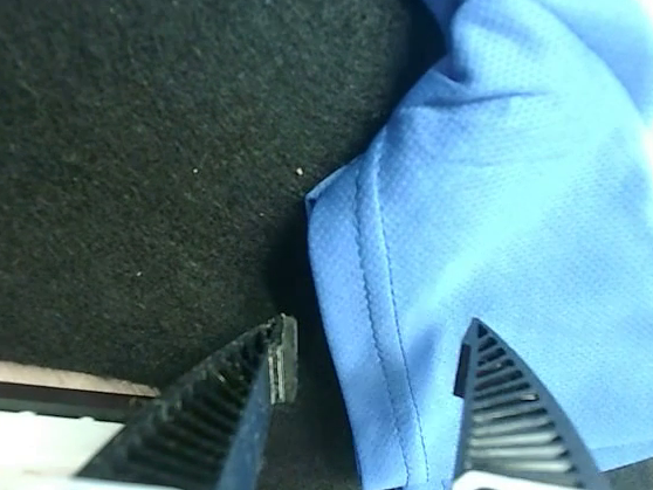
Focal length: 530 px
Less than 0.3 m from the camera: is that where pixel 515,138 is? yes
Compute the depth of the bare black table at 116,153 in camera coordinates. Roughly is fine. 0.12 m
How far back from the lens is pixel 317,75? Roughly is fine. 0.12 m
